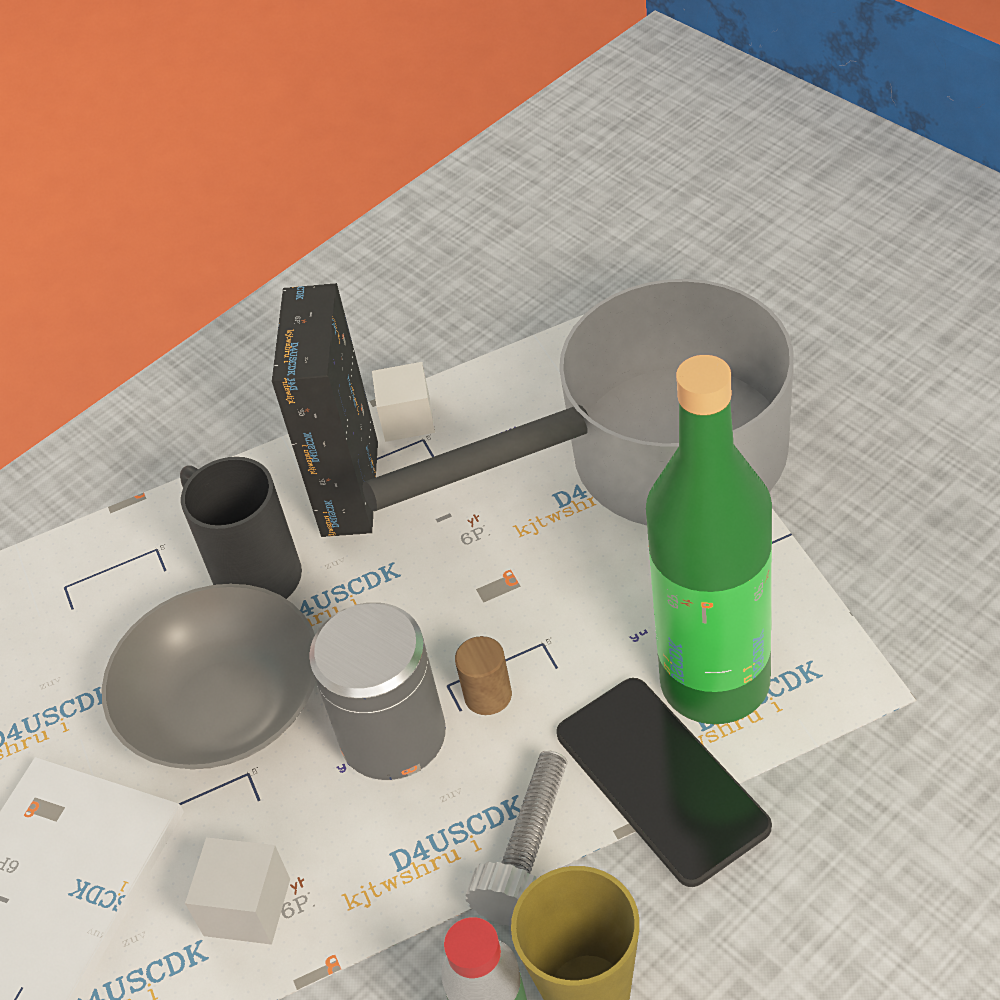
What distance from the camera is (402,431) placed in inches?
52.80

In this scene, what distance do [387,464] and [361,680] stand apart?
0.299 metres

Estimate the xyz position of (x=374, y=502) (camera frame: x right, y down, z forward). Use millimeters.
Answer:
(-85, 2, 1155)

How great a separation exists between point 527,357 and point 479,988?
0.594 meters

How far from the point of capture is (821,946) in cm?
103.8

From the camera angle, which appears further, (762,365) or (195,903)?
(762,365)

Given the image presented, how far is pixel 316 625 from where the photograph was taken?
4.064ft

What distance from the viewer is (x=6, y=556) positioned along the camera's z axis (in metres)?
1.317

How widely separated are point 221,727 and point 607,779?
27.5 centimetres

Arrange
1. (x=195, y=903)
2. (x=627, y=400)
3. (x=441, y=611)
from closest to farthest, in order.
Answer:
(x=195, y=903)
(x=441, y=611)
(x=627, y=400)

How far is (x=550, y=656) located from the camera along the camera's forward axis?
1197 millimetres

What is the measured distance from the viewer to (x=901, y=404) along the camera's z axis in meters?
1.311

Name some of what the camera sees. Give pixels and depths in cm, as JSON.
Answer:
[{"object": "box", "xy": [325, 407], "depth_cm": 118.0}, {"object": "mug", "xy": [246, 541], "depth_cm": 119.3}]

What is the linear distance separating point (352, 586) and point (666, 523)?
0.329 m

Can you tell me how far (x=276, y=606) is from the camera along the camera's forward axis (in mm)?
1213

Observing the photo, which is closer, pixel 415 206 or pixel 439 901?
pixel 439 901

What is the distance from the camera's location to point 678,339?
1.332 m

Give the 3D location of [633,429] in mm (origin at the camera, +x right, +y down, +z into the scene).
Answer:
(104, -55, 1319)
